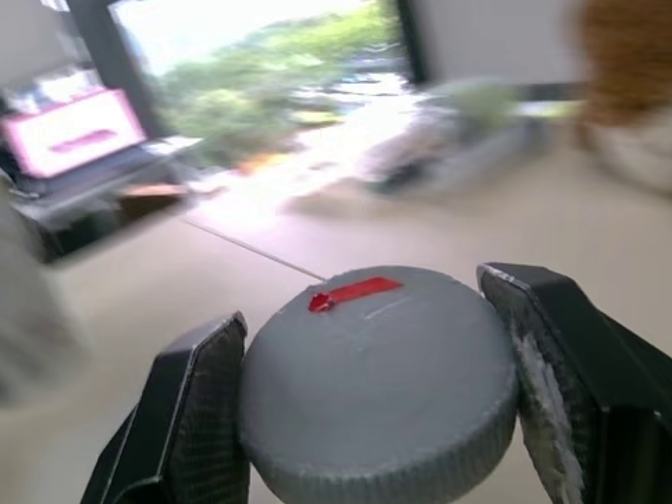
- Find the distance between the grey lid at 376,389 and point 306,501.
- ~0.019 m
- What's the camera's distance to the grey lid at 376,389?
- ~0.080 m
- How far off is point 592,347 from whoever took this picture?
- ~0.064 m
- Where along the depth axis is point 571,443, counting from the camera?
- ~0.064 m
- Please tell me the depth of point 404,319 as seen from the camera.
- ~0.091 m
